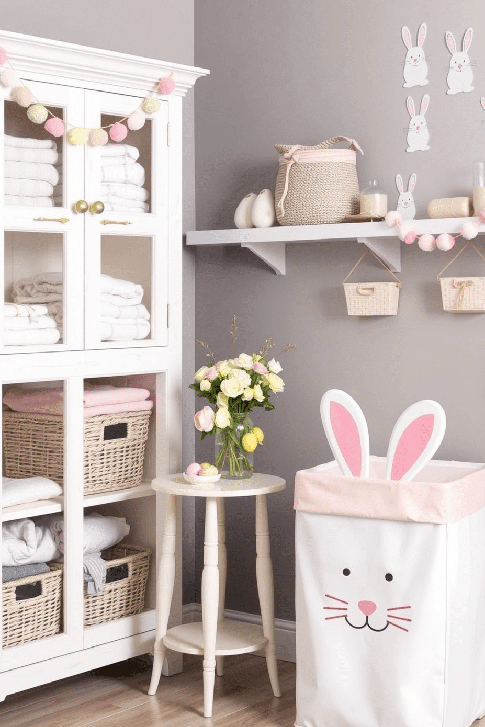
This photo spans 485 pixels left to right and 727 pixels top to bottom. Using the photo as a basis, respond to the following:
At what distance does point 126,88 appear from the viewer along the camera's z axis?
108 inches

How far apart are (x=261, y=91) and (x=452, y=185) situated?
779 mm

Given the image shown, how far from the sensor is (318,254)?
121 inches

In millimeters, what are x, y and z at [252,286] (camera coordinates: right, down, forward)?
(35, -257, 3240)

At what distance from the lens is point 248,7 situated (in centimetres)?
321

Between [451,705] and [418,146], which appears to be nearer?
[451,705]

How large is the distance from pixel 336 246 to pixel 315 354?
1.15ft

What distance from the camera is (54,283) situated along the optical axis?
2.60 meters

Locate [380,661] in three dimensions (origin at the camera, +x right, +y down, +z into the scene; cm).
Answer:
(34, 74, 240)

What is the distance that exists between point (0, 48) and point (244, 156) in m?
1.05

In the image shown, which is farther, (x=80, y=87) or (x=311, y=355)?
(x=311, y=355)

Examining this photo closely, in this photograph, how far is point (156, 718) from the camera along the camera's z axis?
2.62 metres

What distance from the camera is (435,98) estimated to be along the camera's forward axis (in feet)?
9.18

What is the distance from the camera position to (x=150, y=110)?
9.00 ft

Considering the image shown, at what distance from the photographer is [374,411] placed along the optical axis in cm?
296

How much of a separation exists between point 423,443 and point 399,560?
0.97 feet

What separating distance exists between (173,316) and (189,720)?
114 centimetres

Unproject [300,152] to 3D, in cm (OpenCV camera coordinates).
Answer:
(17, -62, 286)

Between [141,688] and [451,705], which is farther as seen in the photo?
[141,688]

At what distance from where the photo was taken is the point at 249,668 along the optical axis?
306cm

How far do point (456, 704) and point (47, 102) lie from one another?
186cm
